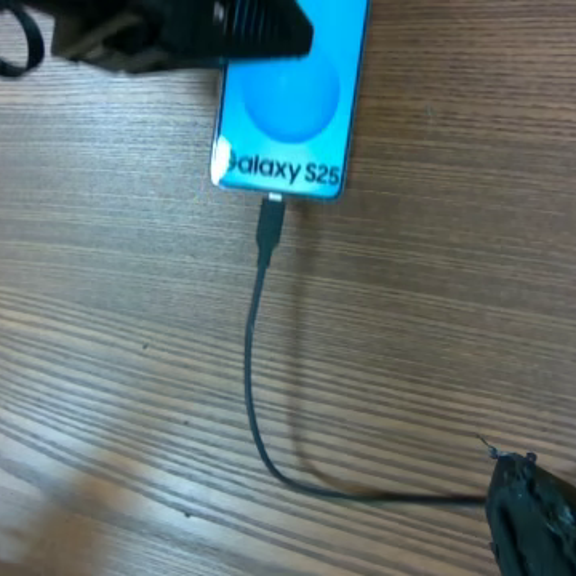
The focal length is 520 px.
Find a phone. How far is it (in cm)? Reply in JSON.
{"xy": [288, 98], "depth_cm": 26.1}
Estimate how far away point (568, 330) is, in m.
0.245
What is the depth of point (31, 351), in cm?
36.2
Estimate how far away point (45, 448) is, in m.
0.367
